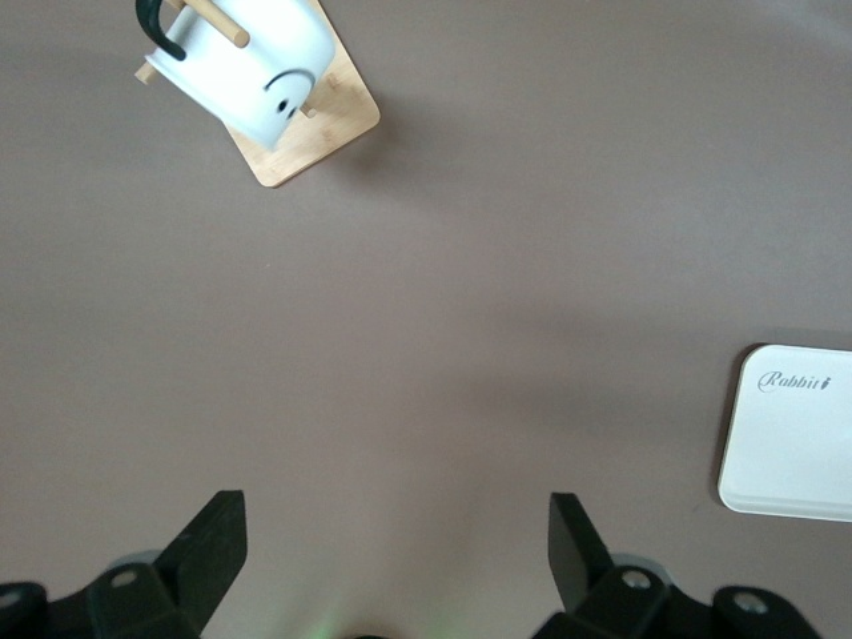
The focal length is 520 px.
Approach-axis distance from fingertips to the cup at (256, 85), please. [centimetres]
approximately 17.4 cm
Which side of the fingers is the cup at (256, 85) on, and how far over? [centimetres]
left by 9.9 cm
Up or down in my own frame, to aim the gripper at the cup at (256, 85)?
up
